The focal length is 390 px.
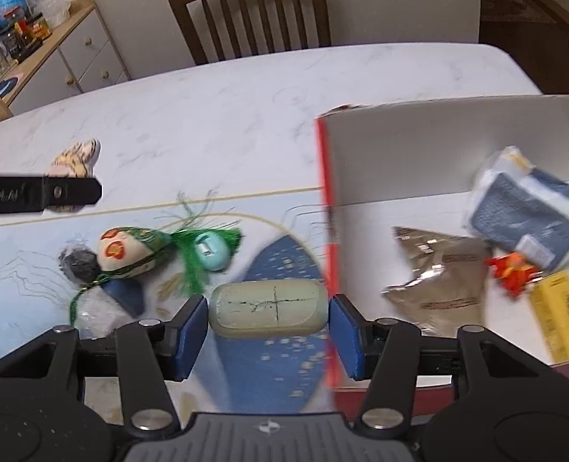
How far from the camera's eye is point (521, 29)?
1.882 metres

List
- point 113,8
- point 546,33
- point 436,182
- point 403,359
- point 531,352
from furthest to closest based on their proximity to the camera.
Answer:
point 546,33 → point 113,8 → point 436,182 → point 531,352 → point 403,359

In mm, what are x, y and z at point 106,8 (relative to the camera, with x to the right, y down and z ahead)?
(-601, -752, 1078)

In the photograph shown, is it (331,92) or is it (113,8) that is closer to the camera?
(331,92)

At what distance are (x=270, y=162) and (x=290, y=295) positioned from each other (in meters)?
0.310

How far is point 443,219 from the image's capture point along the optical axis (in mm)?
348

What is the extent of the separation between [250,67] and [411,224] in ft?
1.234

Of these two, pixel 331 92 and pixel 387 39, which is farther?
pixel 387 39

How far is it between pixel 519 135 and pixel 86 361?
35.9 centimetres

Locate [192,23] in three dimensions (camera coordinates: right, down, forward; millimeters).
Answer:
(-273, -623, 1042)

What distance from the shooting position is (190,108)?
53.9cm

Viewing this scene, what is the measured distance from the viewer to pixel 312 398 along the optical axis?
0.917ft

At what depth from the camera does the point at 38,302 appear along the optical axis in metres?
0.379

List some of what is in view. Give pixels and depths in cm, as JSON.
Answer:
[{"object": "pale green oval case", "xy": [269, 310], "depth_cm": 14.3}, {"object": "sachet", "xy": [130, 249], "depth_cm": 34.7}, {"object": "box", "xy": [327, 186], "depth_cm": 25.6}]

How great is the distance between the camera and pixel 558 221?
0.271 metres

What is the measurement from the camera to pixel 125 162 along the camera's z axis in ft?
1.624

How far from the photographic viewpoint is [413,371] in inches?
2.90

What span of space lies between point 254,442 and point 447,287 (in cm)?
24.9
